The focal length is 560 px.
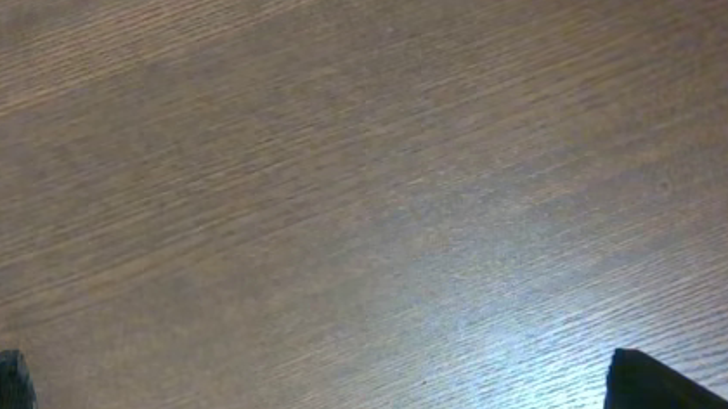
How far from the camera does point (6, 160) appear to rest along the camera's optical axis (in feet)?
0.856

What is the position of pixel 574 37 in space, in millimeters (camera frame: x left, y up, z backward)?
(-112, 90, -311)

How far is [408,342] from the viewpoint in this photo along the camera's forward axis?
30.2 cm

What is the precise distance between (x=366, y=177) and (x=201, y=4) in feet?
0.402

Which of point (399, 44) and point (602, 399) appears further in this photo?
point (602, 399)

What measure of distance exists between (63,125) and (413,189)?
0.181 meters

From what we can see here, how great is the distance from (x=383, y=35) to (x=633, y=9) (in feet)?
0.457

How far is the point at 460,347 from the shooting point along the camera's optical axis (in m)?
0.308

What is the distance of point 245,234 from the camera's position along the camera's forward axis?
0.284 metres

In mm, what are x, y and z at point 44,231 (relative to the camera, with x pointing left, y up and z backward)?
(160, -14, -266)

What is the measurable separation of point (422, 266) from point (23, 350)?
0.207 metres

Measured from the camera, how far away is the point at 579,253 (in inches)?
12.48

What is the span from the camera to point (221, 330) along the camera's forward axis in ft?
0.933

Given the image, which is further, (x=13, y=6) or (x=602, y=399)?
(x=602, y=399)

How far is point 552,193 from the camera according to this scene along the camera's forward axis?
0.313 meters

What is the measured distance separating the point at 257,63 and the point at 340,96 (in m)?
0.046

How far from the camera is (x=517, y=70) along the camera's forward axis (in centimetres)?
30.6

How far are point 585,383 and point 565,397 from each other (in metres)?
0.013

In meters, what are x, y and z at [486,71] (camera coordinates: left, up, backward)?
(-0.064, 0.071, -0.303)

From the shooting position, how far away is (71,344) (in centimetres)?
27.1

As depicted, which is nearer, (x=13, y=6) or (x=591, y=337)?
(x=13, y=6)
